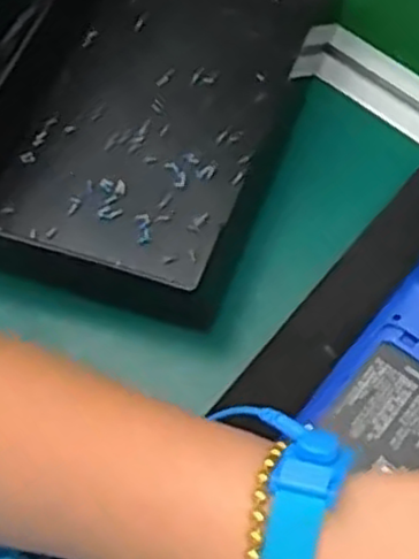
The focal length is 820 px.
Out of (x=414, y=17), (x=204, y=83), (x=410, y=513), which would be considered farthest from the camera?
(x=414, y=17)

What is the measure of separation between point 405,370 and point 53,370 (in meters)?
0.165

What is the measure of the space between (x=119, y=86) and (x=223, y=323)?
17.5 cm

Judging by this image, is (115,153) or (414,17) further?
(414,17)

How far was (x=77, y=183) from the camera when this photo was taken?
49.6 cm

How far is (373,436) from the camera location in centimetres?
38.1

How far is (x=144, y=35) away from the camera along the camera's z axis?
1.773 ft

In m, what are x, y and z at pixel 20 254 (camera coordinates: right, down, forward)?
(-0.098, -0.013, 0.439)

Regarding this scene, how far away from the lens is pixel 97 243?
47.7 centimetres

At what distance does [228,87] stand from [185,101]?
1.12 inches

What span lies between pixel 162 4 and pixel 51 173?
0.469 ft

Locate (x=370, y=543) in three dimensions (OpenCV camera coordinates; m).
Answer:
(0.059, 0.097, 0.298)

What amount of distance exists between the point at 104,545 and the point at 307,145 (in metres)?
0.262

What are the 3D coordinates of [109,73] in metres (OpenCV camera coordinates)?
(-0.063, -0.131, 0.528)

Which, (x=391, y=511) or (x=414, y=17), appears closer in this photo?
(x=391, y=511)

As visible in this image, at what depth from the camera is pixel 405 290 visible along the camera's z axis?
1.349ft

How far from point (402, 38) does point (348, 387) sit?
18.79 inches

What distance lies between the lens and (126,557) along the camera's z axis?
0.329 m

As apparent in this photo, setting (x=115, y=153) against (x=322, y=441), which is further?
(x=115, y=153)

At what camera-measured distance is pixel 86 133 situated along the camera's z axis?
511mm

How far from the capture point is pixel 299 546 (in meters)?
0.303

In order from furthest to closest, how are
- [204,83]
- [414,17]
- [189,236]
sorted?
1. [414,17]
2. [204,83]
3. [189,236]

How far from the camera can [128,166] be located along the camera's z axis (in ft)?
1.637
